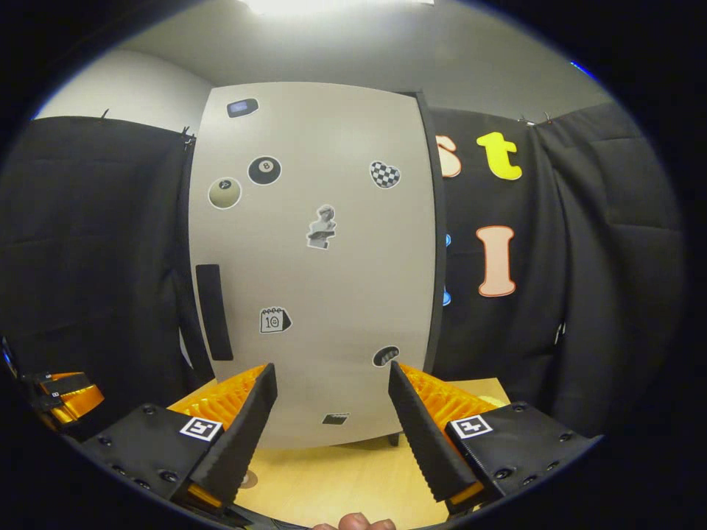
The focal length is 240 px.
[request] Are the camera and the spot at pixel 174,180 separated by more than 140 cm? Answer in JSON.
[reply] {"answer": false}
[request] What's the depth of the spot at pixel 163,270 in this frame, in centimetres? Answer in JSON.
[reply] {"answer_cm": 72.4}
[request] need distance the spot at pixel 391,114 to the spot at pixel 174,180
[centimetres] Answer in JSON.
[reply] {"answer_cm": 93.9}
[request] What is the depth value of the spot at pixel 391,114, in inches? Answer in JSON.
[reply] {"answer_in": 11.2}
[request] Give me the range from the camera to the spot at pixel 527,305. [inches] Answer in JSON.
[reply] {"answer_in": 29.1}
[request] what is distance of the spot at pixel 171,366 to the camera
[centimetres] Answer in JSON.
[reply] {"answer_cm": 71.2}
